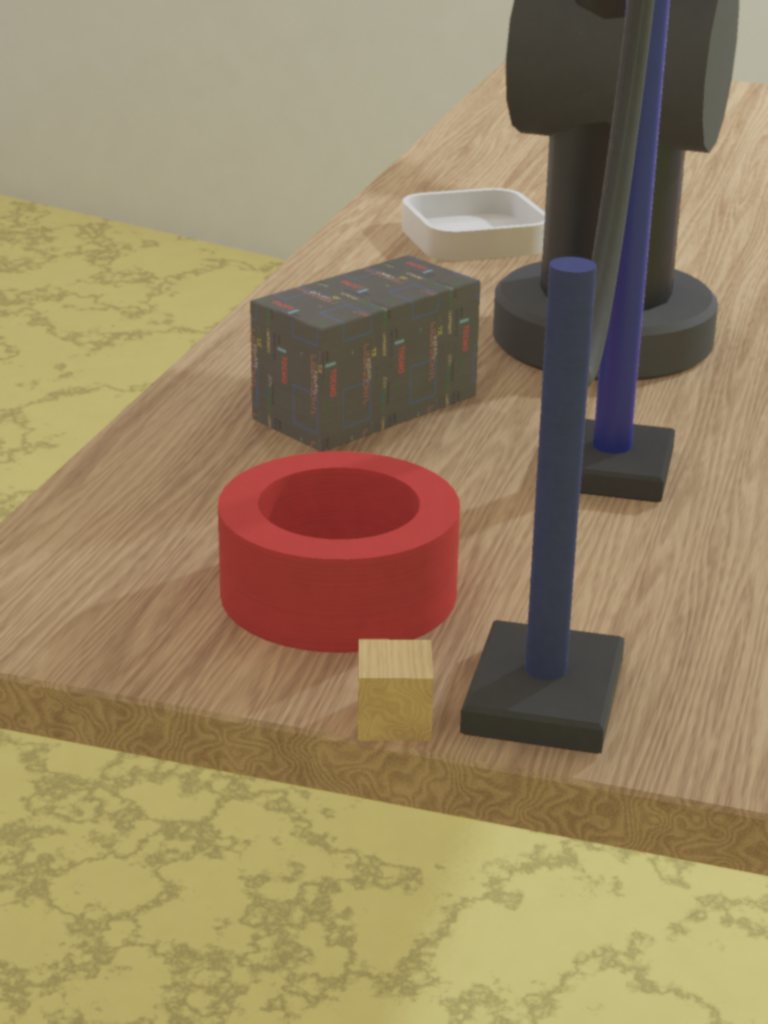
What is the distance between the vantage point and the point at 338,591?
0.802 metres

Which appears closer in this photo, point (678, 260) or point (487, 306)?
point (487, 306)

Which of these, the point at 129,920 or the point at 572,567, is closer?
the point at 572,567

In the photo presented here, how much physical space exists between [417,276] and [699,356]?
0.640ft

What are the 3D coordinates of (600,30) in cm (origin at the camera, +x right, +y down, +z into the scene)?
(12.4, -27.6, 103.4)

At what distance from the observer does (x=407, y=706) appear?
74.6 centimetres

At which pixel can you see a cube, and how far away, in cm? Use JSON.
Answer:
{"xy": [395, 690], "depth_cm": 74.2}

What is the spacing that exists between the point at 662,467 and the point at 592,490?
0.039 metres

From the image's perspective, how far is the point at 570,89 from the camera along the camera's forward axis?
1.053 meters

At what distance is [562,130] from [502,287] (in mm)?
115

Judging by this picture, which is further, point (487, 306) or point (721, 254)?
point (721, 254)

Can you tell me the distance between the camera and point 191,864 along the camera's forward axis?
6.985ft

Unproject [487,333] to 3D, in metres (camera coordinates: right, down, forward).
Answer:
(0.068, -0.116, 1.178)

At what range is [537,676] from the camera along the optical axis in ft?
2.526

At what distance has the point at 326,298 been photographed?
40.07 inches

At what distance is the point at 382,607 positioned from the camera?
2.657 feet

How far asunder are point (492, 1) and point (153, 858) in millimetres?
2076

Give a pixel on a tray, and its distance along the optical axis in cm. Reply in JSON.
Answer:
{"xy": [472, 217], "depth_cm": 139.0}

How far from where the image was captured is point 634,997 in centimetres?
193.8
